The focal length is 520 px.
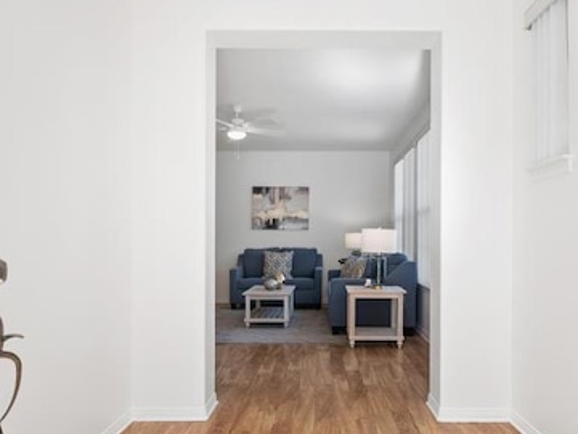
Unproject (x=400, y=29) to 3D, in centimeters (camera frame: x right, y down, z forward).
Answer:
(68, -112, 317)

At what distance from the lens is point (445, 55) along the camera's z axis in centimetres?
314

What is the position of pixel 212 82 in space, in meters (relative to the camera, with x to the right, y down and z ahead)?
(-0.47, -0.84, 3.37)

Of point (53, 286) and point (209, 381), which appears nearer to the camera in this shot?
point (53, 286)

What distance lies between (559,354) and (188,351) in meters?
2.07

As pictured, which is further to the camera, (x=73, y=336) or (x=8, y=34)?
(x=73, y=336)

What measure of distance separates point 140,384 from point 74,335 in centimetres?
87

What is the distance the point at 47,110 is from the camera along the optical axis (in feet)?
7.39

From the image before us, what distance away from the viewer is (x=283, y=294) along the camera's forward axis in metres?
6.51

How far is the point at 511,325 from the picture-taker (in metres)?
3.00

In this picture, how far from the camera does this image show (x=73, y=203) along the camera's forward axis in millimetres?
2450

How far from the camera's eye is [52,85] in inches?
90.1

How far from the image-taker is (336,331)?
594 cm

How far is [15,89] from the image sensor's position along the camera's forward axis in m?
2.03

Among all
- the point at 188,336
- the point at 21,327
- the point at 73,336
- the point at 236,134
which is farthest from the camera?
the point at 236,134

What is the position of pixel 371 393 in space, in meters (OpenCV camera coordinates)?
(0.59, 1.25, 3.53)

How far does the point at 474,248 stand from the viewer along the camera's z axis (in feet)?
10.1

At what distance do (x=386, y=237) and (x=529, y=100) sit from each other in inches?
109

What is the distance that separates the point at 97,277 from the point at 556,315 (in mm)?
2302

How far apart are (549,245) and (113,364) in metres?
2.41

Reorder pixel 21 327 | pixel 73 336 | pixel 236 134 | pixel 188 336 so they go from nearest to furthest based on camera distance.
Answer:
pixel 21 327
pixel 73 336
pixel 188 336
pixel 236 134

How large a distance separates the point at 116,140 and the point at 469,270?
2194mm

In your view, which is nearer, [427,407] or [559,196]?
[559,196]
